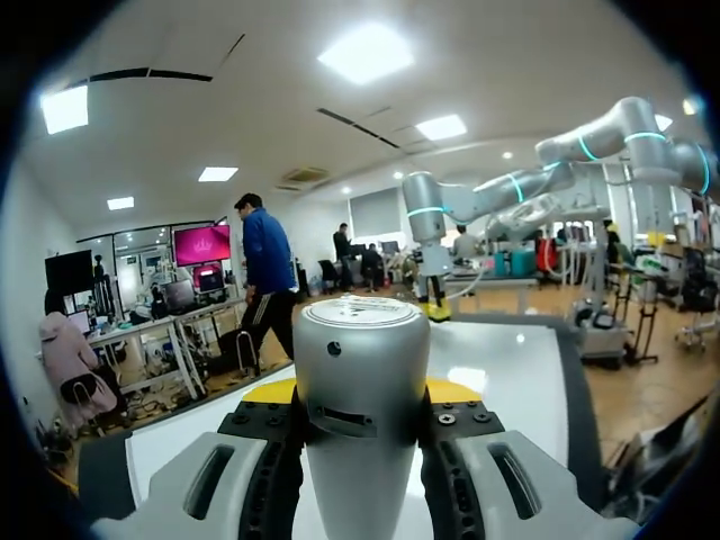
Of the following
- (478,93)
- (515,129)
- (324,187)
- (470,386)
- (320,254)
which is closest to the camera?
(470,386)

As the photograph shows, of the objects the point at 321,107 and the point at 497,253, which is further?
the point at 321,107

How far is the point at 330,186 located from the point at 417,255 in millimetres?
4920

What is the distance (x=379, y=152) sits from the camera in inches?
143.63

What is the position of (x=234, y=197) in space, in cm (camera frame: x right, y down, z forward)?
(-286.7, -177.9, 442.8)

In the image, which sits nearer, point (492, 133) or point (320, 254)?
point (492, 133)

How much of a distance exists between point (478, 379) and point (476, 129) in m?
3.684

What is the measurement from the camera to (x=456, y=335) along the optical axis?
0.618 m

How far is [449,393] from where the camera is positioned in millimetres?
86

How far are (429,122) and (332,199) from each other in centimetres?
377.3

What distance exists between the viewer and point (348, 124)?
8.387ft

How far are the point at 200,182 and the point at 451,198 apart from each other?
4.393 m

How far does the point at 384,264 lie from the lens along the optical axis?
5.485m

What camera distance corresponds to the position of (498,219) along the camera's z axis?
56.18 inches

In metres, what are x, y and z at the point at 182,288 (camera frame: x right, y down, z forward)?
(-1.642, 0.088, 1.678)

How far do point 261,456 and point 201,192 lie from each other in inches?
202.78

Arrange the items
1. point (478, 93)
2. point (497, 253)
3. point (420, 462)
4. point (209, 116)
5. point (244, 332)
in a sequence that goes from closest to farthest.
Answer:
1. point (420, 462)
2. point (244, 332)
3. point (497, 253)
4. point (209, 116)
5. point (478, 93)

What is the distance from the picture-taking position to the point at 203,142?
2094mm

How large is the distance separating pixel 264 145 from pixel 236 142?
432 millimetres

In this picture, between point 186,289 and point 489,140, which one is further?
point 489,140

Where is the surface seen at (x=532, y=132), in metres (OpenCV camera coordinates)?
(2.627, -2.311, 2.519)

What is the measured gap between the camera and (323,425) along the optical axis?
0.073 meters

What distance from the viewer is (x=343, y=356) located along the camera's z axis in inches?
2.77
